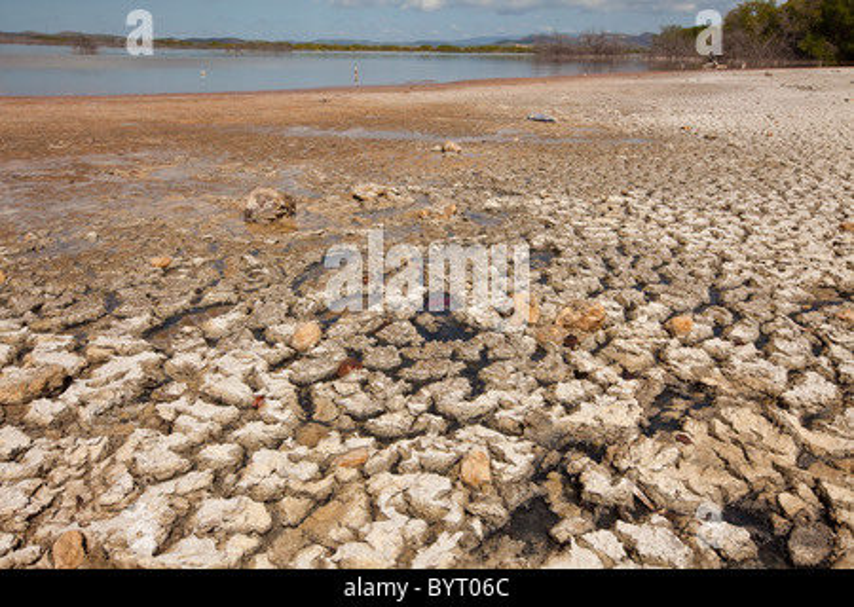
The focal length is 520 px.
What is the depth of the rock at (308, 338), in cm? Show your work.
Endpoints: (291, 336), (322, 336)
Physical size ≈ 17.8 cm
Size in the image = 322 − 291 = 31 px
Depth = focal length × physical size / size in the image = 520 × 17.8 / 31 = 298.6 cm
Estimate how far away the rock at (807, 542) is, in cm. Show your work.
Endpoints: (786, 544), (834, 544)
Physical size ≈ 16.2 cm
Size in the image = 834 − 786 = 48 px
Depth = focal length × physical size / size in the image = 520 × 16.2 / 48 = 175.5 cm
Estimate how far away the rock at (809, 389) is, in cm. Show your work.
Endpoints: (780, 394), (838, 394)
Physical size ≈ 27.9 cm
Size in the image = 838 − 780 = 58 px
Depth = focal length × physical size / size in the image = 520 × 27.9 / 58 = 250.1 cm
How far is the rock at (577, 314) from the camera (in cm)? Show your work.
Endpoints: (557, 313), (605, 320)
Physical size ≈ 29.0 cm
Size in the image = √((605 − 557)² + (320 − 313)²) = 49 px
Depth = focal length × physical size / size in the image = 520 × 29.0 / 49 = 307.8 cm
